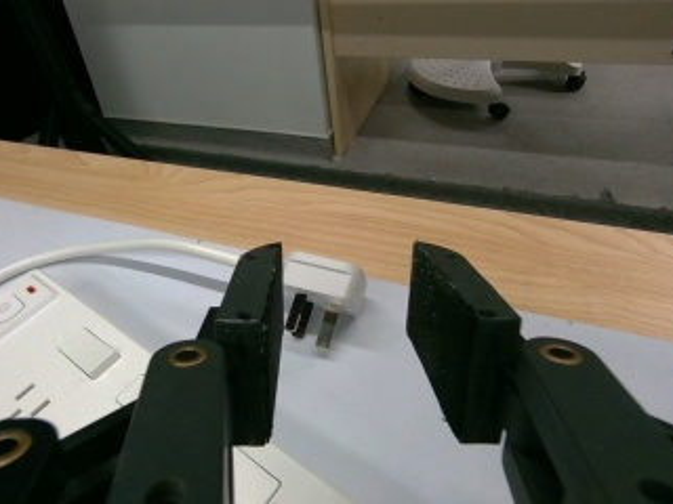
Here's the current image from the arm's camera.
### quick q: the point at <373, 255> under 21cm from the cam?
no

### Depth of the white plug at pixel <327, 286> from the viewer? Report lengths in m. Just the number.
0.196

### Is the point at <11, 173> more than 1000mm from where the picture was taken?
no

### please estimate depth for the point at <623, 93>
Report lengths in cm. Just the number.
168.8

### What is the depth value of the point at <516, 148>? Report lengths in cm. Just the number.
149.7

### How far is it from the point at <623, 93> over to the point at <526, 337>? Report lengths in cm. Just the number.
185.5

